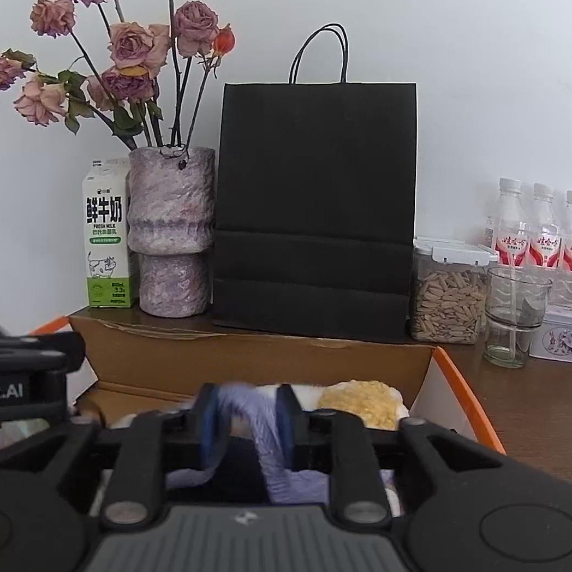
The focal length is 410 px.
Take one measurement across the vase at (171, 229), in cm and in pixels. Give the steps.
Real size ≈ 23.8 cm
Edge pixels: (171, 148), (171, 316)
Size in pixels = 316 - 148 = 168 px
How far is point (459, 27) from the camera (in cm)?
45.3
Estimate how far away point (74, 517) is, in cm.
5.1
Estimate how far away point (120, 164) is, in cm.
57.9
